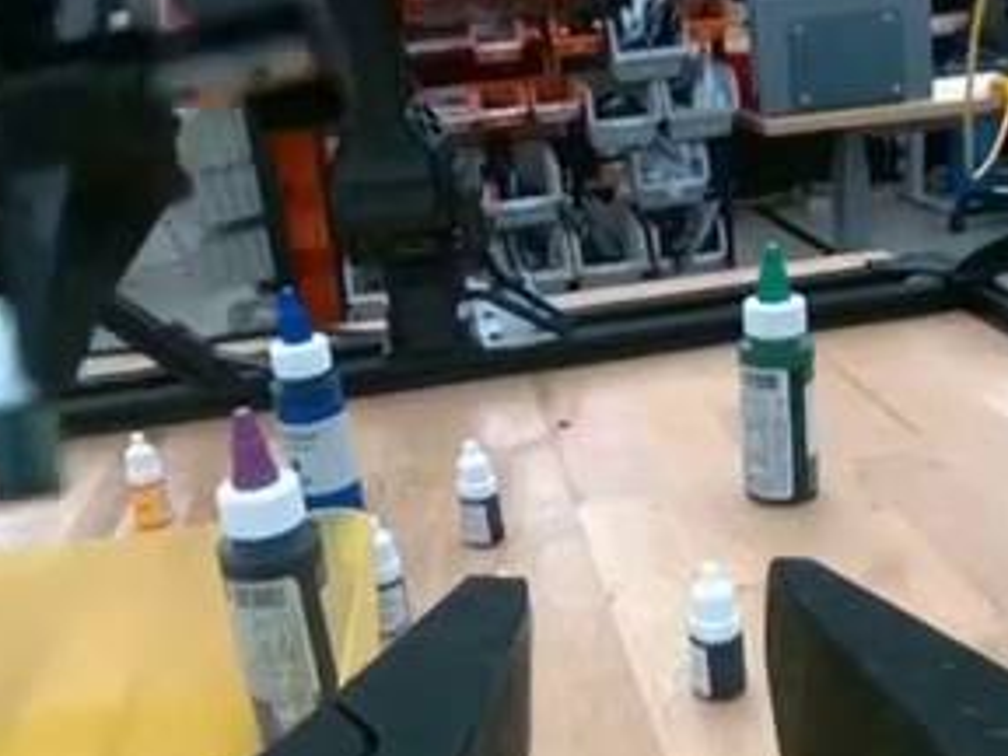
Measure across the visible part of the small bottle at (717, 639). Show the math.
True span ≈ 4.5 cm
Edge pixels: (717, 568), (717, 698)
Apparent span = 698 − 568 = 130 px
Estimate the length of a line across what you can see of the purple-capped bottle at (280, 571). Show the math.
True span ≈ 3.1 cm
Edge pixels: (227, 582), (323, 563)
Apparent span = √((323 − 227)² + (582 − 563)²) = 98 px
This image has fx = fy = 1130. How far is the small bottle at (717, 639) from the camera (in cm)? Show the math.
Depth = focal length × true span ÷ apparent span = 1130 × 4.5 ÷ 130 = 39.1 cm
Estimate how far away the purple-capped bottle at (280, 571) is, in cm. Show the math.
Depth = focal length × true span ÷ apparent span = 1130 × 3.1 ÷ 98 = 35.7 cm
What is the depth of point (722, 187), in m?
2.435
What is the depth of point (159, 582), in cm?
42.1
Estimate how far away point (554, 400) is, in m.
0.700
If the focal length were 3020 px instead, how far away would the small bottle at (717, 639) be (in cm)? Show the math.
Depth = focal length × true span ÷ apparent span = 3020 × 4.5 ÷ 130 = 104.5 cm
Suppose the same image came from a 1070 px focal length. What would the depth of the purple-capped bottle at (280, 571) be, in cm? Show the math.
Depth = focal length × true span ÷ apparent span = 1070 × 3.1 ÷ 98 = 33.8 cm
